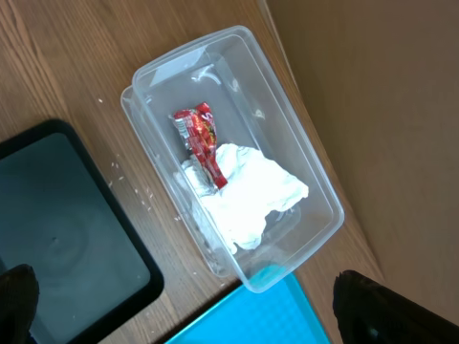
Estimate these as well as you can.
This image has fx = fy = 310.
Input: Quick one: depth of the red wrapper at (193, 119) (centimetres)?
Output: 46.5 centimeters.
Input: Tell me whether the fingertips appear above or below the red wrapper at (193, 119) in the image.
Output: Below.
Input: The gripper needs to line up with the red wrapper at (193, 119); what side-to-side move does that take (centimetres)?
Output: Right by 0.8 centimeters.
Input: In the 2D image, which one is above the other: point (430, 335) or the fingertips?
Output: The fingertips.
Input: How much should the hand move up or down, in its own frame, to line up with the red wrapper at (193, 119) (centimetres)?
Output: Down by 6.1 centimeters.
